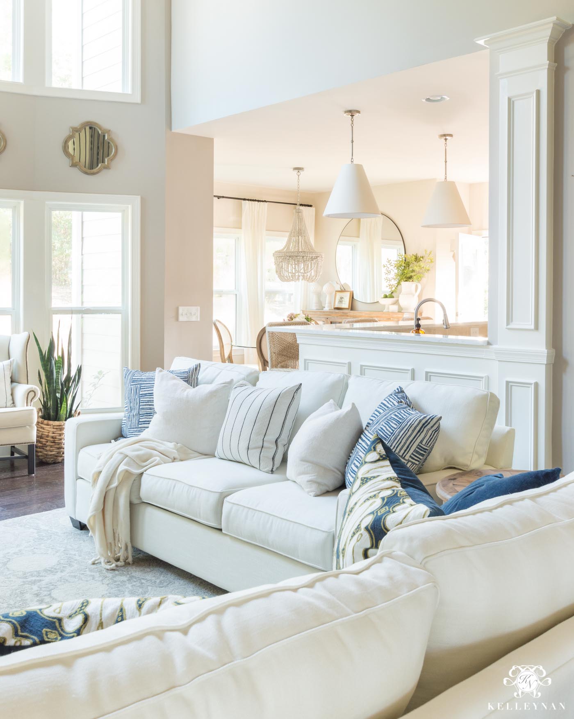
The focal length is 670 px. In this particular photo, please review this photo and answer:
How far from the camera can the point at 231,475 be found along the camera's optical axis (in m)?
2.74

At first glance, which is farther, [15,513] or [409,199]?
[409,199]

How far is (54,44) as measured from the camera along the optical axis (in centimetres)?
536

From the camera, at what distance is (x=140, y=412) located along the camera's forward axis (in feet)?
11.3

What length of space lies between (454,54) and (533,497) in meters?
3.24

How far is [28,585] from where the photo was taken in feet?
8.95

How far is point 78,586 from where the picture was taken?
8.94ft

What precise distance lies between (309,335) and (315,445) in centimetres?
235

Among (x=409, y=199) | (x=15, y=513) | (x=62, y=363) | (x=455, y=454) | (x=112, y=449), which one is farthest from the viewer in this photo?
(x=409, y=199)

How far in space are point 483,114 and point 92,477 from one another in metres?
3.90

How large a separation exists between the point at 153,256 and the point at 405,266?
140 inches

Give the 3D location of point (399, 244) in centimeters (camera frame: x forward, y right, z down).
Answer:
(831, 139, -143)

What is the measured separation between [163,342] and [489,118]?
3187 mm

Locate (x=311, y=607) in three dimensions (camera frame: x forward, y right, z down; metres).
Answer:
(0.73, 0.03, 0.27)

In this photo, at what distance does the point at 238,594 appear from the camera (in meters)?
0.76

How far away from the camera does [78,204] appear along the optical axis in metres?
5.46

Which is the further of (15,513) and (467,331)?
(467,331)

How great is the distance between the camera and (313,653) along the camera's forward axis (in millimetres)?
666

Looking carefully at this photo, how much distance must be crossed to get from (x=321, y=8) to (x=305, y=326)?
83.6 inches

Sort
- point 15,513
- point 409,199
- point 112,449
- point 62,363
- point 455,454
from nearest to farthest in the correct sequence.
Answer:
point 455,454
point 112,449
point 15,513
point 62,363
point 409,199

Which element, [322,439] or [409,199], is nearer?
[322,439]

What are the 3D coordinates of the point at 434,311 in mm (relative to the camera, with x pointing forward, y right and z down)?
(8344, 1834, -594)

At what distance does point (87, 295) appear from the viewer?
219 inches
